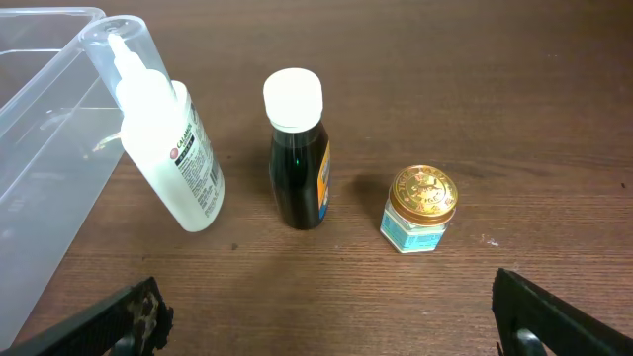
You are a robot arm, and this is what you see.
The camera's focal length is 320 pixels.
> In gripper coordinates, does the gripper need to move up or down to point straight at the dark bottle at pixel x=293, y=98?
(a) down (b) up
b
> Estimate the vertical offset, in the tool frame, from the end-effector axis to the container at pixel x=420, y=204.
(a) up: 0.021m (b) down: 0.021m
b
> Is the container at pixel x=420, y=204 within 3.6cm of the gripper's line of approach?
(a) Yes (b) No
b
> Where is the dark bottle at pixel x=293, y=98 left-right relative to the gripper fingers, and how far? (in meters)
Left: 0.011m.
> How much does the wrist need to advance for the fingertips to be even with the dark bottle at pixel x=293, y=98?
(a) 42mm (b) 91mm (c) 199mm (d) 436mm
b
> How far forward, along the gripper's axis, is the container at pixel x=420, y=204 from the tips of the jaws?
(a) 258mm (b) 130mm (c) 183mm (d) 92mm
d
